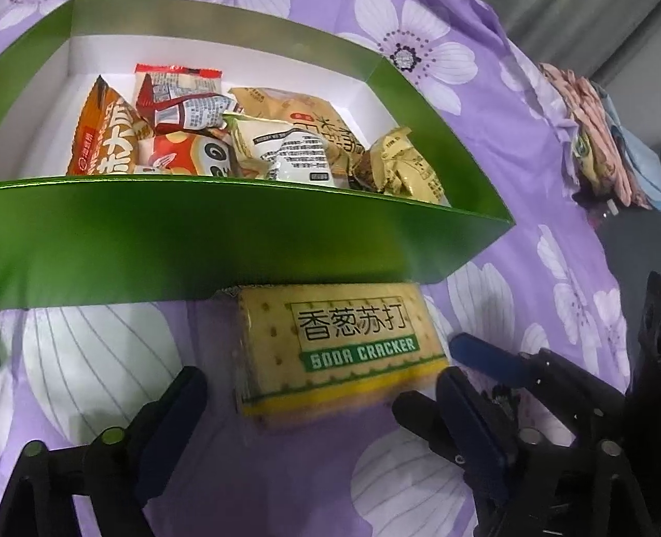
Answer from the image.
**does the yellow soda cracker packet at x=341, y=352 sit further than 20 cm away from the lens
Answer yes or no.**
No.

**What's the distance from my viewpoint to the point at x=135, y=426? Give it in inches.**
Around 2.6 in.

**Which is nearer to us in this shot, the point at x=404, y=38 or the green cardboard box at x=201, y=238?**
The nearer one is the green cardboard box at x=201, y=238.

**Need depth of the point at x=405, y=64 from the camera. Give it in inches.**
16.2 in.

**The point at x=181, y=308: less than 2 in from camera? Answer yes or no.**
No.

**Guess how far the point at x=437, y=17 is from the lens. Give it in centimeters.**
37.3 cm, roughly.

